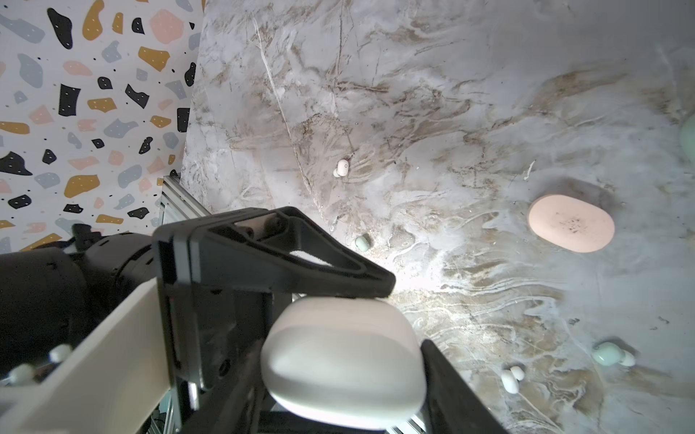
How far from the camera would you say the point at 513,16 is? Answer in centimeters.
Close to 23.8 centimeters.
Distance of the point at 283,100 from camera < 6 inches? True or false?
False.
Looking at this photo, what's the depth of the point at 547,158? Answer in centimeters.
That's 23.6 centimeters.
